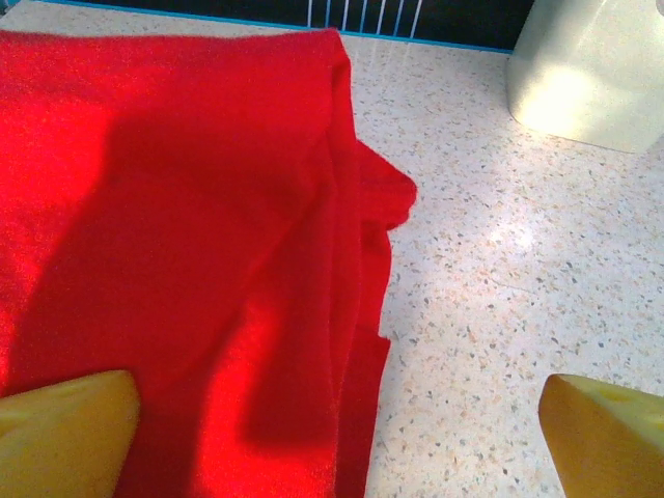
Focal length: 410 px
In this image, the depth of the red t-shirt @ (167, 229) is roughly 103 mm.
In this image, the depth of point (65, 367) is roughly 91 mm.
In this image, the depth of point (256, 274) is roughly 103 mm.
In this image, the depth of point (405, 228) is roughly 247 mm.
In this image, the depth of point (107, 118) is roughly 105 mm.
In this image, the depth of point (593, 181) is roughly 296 mm.
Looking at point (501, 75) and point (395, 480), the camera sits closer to point (395, 480).
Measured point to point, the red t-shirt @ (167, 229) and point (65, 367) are 39 mm apart.
